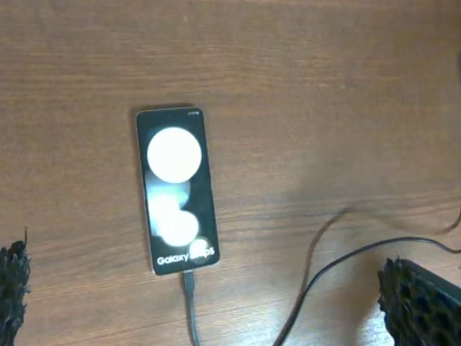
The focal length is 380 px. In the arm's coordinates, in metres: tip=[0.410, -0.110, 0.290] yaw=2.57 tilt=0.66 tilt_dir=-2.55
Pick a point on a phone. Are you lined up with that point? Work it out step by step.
Phone: pixel (176, 190)
Spot straight below the gripper: (120, 215)
Gap right in the picture ≈ 0.055 m
Gap up in the picture ≈ 0.026 m
Picture right, in the arm's axes = (cos(yaw), sin(yaw)) = (cos(2.57), sin(2.57)) = (-0.841, 0.541)
Picture up, in the arm's axes = (-sin(yaw), cos(yaw)) = (-0.541, -0.841)
Move = gap right × picture right + gap up × picture up = 0.055 × (-0.841, 0.541) + 0.026 × (-0.541, -0.841) = (-0.060, 0.008) m
Target = tip + move = (0.410, -0.110) + (-0.060, 0.008) = (0.350, -0.102) m
Length of the move = √((-0.060)² + 0.008²) = 0.061 m
Lined up (within 0.02 m)? 0.061 ≥ 0.02, so no
